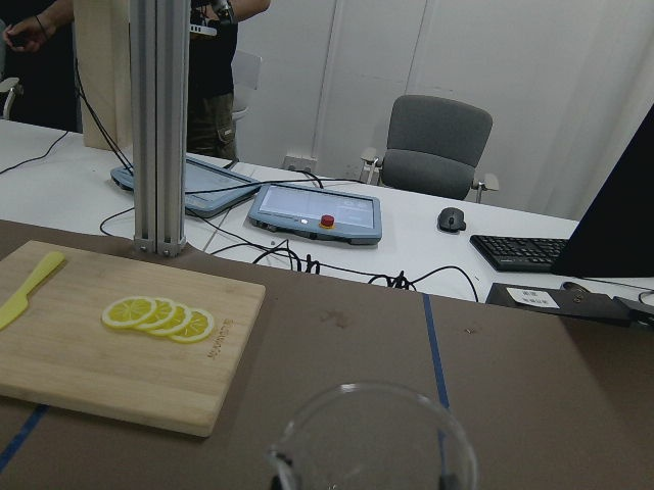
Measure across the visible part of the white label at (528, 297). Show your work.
Physical size ≈ 7.8 cm
Edges: (511, 295), (554, 300)
Size in the image = √((554 - 511)² + (300 - 295)²) = 43 px
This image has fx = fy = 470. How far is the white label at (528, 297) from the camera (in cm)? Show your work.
Depth = focal length · physical size / size in the image = 470 · 7.8 / 43 = 85.3 cm
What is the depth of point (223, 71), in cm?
158.0
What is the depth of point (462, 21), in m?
2.264
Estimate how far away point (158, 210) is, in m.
0.650
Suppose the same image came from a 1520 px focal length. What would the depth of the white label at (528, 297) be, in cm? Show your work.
Depth = focal length · physical size / size in the image = 1520 · 7.8 / 43 = 275.7 cm
